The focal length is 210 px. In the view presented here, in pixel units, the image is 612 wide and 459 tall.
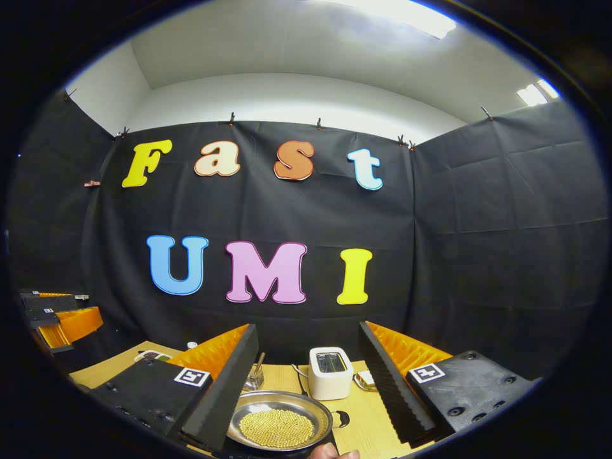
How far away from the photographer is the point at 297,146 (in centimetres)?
111.2

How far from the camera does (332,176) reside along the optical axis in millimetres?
1092

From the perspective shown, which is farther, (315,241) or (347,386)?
(315,241)

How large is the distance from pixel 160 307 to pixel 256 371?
0.609 metres

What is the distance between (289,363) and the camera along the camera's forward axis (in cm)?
82.3

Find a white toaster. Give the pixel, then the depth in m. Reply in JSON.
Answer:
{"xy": [330, 373], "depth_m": 0.464}

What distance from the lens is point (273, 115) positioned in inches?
48.53

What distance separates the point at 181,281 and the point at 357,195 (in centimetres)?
104.6

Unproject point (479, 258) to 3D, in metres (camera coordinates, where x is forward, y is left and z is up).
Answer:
(0.673, -0.789, -0.143)

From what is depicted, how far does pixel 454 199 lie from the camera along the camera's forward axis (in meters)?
0.869

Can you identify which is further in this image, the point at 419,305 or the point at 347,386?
the point at 419,305

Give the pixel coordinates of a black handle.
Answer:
(343,419)

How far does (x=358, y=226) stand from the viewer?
103.8 cm

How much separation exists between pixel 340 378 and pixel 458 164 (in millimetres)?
1256

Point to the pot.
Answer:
[279,422]

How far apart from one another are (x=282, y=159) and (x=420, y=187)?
34.12 inches

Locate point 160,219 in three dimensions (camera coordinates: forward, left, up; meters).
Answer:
(0.836, 0.726, 0.061)

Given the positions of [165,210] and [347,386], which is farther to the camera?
[165,210]

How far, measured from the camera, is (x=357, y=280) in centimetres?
97.0

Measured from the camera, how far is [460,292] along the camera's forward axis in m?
0.714
